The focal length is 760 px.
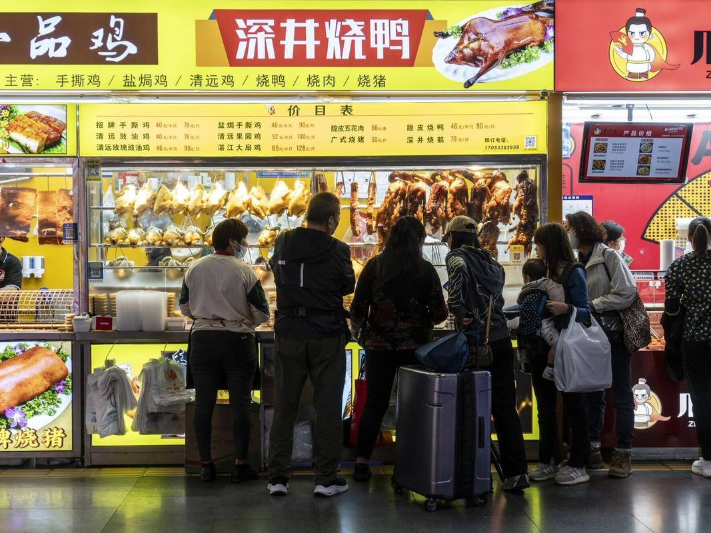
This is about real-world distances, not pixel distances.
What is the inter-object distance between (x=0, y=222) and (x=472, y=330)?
154 inches

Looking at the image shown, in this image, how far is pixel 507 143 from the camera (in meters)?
6.06

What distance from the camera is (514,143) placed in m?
6.06

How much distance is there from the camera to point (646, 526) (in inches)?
175

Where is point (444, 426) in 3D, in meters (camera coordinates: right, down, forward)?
(0.53, 0.96, 4.58)

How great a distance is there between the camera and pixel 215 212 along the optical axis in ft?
20.3

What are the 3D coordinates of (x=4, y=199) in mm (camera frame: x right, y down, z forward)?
(-2849, -543, 6104)

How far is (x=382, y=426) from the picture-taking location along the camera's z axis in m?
5.61

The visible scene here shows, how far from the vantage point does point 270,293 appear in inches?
244

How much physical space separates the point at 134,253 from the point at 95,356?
918 mm

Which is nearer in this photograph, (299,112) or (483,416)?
(483,416)

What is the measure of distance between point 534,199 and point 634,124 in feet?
3.21

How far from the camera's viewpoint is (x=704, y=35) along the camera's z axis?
599 cm

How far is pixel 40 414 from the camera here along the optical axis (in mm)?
5690

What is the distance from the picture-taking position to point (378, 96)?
19.6 ft

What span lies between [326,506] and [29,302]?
291 cm

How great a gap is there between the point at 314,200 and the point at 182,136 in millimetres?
1644

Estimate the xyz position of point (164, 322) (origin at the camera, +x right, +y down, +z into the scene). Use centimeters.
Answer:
(-144, 43, 571)

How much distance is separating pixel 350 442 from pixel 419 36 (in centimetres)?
315

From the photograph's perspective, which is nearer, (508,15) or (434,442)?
(434,442)

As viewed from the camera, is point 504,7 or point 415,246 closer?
point 415,246
